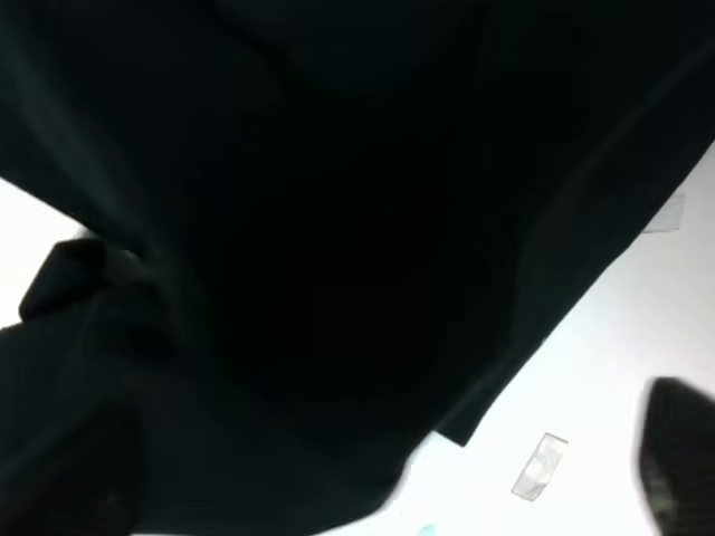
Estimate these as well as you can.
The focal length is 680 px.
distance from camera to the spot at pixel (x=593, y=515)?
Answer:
11.3 inches or so.
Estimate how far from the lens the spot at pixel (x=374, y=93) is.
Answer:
It's roughly 9.5 inches from the lens.
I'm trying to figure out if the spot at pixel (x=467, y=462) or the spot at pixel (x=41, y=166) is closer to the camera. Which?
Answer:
Should be the spot at pixel (x=41, y=166).
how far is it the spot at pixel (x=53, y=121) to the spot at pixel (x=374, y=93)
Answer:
Around 4.3 inches, point to point.
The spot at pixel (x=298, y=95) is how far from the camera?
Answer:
Somewhere near 9.4 inches.
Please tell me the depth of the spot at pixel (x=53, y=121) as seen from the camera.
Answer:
The depth is 9.1 inches.
